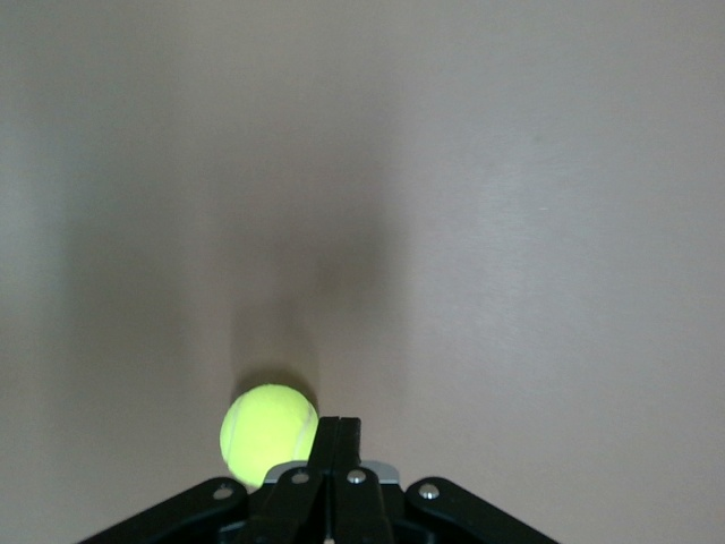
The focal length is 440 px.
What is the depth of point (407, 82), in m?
0.25
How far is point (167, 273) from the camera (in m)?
0.28
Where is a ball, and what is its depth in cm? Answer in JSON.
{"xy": [269, 433], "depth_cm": 24.2}
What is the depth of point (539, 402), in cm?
27.4
